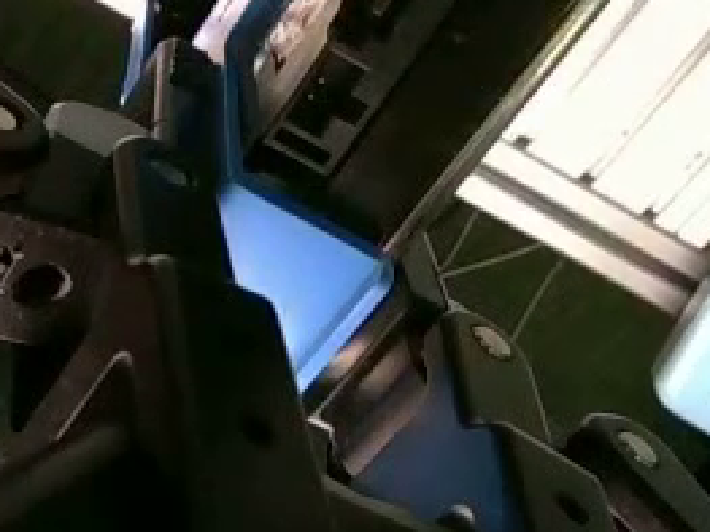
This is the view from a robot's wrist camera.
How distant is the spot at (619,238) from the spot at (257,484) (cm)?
51.0
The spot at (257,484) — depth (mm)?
82
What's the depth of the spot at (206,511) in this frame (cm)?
7.6
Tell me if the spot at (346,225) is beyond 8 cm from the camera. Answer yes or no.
Yes
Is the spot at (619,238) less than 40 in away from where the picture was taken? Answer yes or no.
Yes
